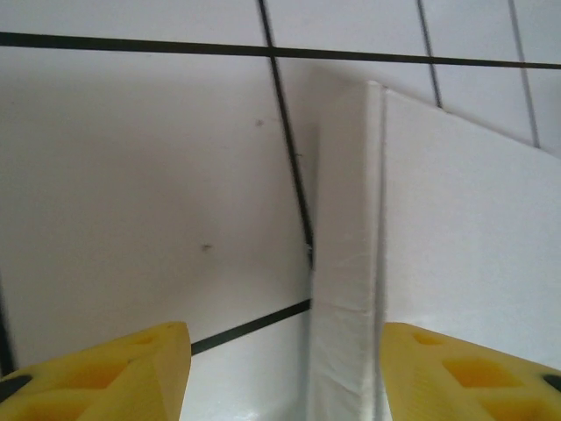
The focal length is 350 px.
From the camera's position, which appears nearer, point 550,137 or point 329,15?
point 329,15

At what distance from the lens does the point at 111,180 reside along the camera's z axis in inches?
4.12

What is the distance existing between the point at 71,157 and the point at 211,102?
0.05 meters

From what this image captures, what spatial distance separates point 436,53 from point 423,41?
0.035 ft

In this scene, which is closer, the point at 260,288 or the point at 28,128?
the point at 28,128

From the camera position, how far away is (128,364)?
0.07 metres

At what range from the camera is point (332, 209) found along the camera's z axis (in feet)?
0.42

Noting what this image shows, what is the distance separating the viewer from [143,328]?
106mm

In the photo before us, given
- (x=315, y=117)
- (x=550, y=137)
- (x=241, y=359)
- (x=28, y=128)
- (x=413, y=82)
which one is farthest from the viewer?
(x=550, y=137)

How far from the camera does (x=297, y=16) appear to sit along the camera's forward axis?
0.472ft

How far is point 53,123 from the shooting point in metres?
0.10

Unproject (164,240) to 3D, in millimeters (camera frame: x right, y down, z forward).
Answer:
(-37, 9, 111)

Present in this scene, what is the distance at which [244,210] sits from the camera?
0.12 meters

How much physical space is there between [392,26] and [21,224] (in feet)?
0.58

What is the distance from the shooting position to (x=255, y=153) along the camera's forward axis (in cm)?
13.0

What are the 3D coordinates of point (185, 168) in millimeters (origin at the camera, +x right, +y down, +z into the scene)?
(-31, -15, 116)

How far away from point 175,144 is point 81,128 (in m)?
0.03
